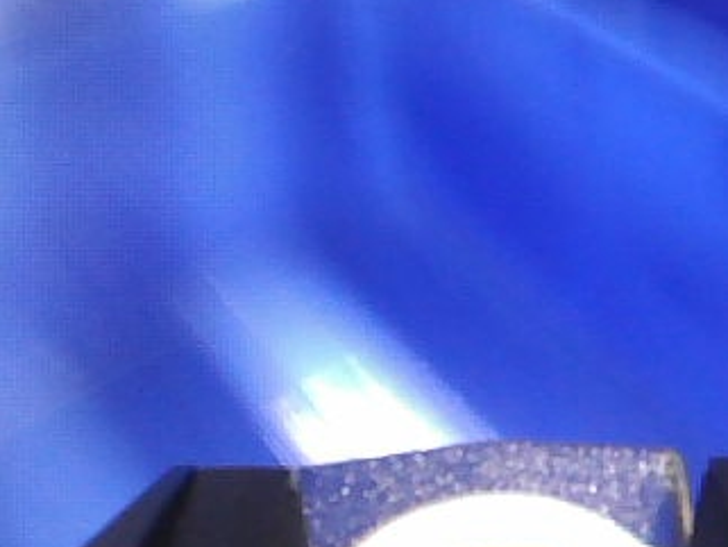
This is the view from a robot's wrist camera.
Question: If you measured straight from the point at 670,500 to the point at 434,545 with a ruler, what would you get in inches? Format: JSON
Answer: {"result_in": 1.0}

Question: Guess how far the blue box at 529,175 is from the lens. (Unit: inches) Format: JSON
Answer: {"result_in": 17.3}

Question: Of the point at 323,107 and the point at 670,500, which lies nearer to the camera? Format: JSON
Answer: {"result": "point at 670,500"}

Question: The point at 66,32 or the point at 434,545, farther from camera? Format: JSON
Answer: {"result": "point at 66,32"}

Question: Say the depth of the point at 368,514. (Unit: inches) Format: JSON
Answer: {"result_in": 4.4}

